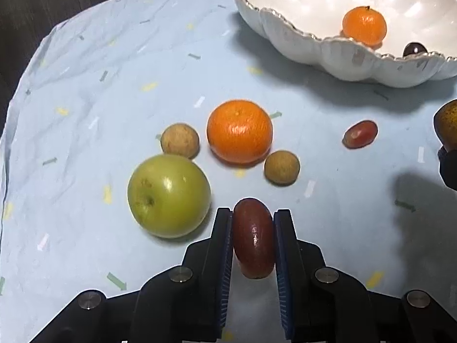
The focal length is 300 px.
Suppose I flip the picture like a mirror. Where does the green apple land relative to the dark red grape at <253, 244>: right or left? -> Right
Suppose the white scalloped bowl at <304, 43> and a cup placed at the exact middle of the image trade positions. Which way does the white scalloped bowl at <304, 43> travel, left or right? -> Left
Scanning the image right to left, which of the dark red grape at <253, 244> or the green apple would the arm reach last? -> The green apple
